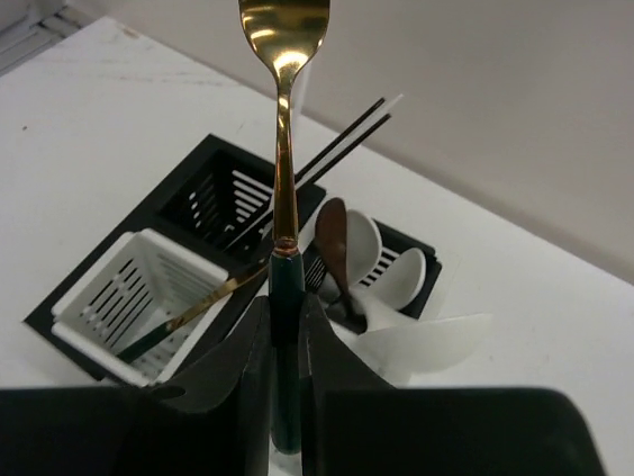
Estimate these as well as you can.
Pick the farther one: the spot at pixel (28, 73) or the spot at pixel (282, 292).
the spot at pixel (28, 73)
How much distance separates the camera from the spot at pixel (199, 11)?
Roughly 532 mm.
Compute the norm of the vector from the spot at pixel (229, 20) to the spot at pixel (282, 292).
About 480 mm apart.
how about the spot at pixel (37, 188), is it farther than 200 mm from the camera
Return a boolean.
true
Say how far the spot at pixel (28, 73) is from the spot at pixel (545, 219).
That's roughly 646 mm.
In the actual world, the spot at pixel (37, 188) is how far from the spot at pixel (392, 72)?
The distance is about 390 mm.
